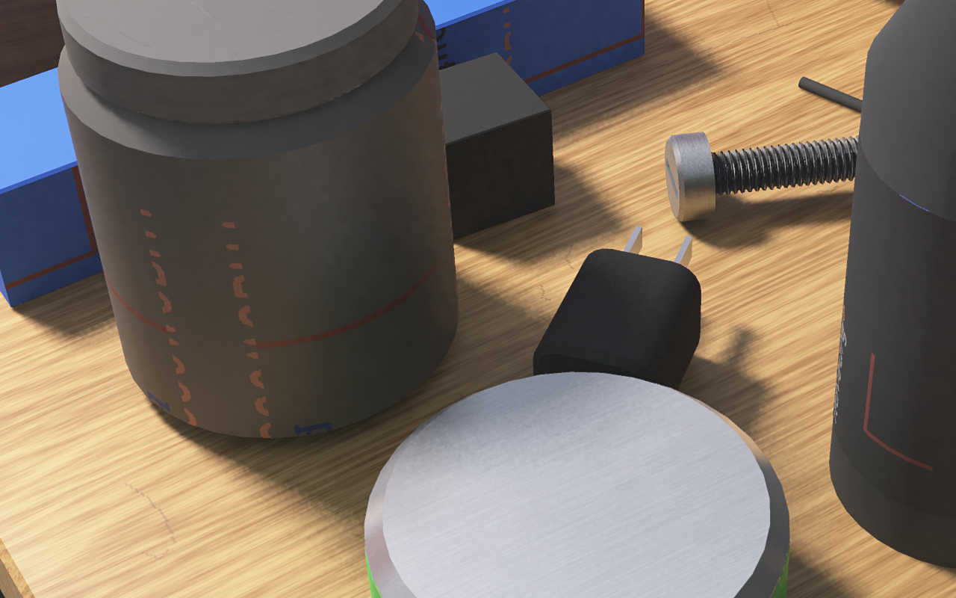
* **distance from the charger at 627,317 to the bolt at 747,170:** 8 cm
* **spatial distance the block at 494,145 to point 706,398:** 9 cm
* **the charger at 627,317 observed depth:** 42 cm
